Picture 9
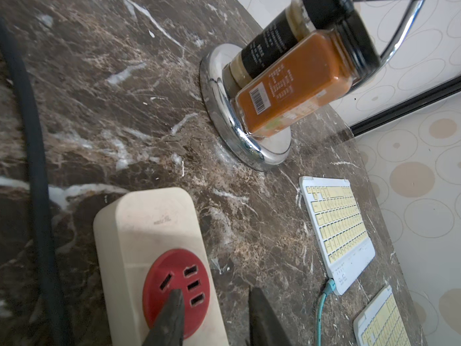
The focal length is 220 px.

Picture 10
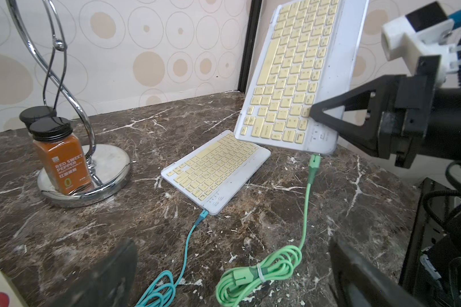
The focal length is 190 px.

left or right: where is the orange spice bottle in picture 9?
Right

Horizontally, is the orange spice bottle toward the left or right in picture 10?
Left

